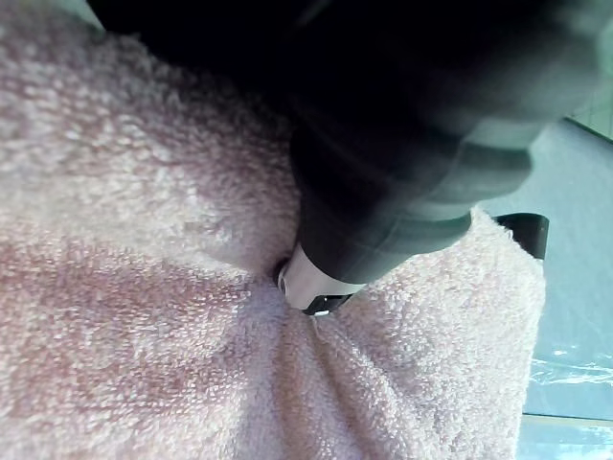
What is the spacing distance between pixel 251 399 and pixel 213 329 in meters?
0.032

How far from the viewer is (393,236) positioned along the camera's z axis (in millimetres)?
78

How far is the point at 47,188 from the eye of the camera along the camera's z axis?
88 millimetres

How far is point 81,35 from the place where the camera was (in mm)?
80

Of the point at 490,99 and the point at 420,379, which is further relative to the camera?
the point at 420,379

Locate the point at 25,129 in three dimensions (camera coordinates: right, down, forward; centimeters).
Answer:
(-8.1, -3.1, 8.1)

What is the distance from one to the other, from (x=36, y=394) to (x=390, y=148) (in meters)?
0.123

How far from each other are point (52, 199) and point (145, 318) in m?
0.046

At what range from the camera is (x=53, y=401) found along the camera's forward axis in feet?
0.292

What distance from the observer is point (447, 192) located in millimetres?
64

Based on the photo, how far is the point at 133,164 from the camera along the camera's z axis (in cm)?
9.0

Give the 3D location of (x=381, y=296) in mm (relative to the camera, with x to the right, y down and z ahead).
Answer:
(23, 19, 97)

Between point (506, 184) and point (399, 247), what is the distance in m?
0.029

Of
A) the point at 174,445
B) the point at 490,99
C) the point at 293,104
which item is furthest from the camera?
the point at 174,445

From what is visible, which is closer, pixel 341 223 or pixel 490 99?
pixel 490 99

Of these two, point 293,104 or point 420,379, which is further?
point 420,379

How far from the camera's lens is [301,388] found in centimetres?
11.1

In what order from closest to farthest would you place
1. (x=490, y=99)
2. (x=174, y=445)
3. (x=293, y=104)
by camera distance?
(x=490, y=99)
(x=293, y=104)
(x=174, y=445)

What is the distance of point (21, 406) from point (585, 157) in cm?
31.1

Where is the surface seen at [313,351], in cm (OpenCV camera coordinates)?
(0.0, 4.2, 11.0)

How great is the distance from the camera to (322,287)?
9.0 cm

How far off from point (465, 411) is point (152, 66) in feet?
0.493

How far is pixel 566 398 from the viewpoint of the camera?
0.594 feet
